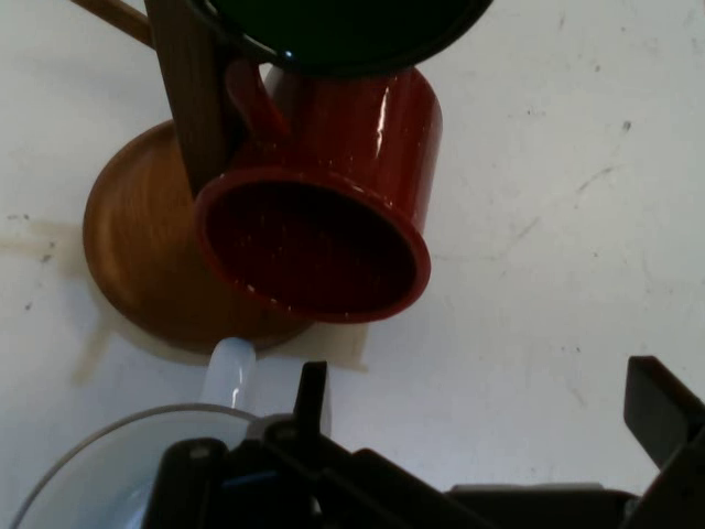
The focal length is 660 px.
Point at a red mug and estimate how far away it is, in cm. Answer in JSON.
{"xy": [310, 225], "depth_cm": 32.4}
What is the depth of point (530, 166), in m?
0.408
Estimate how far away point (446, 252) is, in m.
0.377
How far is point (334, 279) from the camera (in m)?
0.311
